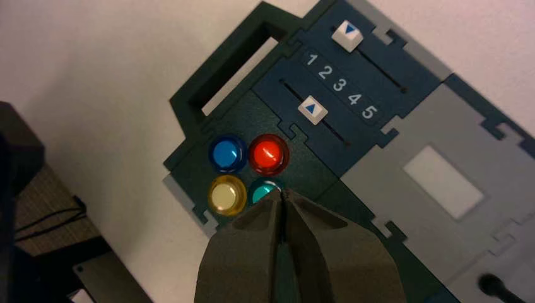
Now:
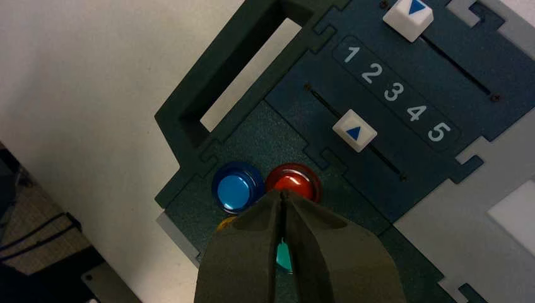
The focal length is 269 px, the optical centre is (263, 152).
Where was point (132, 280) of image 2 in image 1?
[129, 254]
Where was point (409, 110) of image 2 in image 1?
[350, 97]
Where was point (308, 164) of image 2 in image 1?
[280, 135]
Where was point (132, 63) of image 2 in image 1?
[148, 71]
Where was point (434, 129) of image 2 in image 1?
[366, 110]
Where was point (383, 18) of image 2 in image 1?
[332, 37]
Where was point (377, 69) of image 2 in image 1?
[329, 69]
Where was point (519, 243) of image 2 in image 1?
[423, 189]
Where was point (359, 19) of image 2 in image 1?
[317, 37]
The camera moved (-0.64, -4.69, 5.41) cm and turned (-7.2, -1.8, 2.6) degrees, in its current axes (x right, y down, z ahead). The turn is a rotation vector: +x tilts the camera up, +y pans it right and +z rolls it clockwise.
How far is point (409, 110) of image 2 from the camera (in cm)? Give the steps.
In image 1: (350, 97)
Lens distortion: small
Corrected for the turn = (350, 97) rotated by (7.2, 1.8, -2.6) degrees = (359, 56)
Shift in y = 56 - 110 = -54 px
Pixels from centre = 56 - 152 = -96 px
Depth = (focal length × move down - pixels from centre × move ahead) / shift = (269 × (-4.69) - (-96) × 5.41) / (-54) = (-1261.61 - (-519.36)) / (-54) = -742.25 / (-54) = 13.7 cm
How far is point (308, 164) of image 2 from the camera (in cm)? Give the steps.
In image 1: (280, 135)
Lens distortion: small
Corrected for the turn = (280, 135) rotated by (7.2, 1.8, -2.6) degrees = (287, 100)
Shift in y = 100 - 164 = -64 px
Pixels from centre = 100 - 152 = -52 px
Depth = (focal length × move down - pixels from centre × move ahead) / shift = (269 × (-4.69) - (-52) × 5.41) / (-64) = (-1261.61 - (-281.32)) / (-64) = -980.29 / (-64) = 15.3 cm
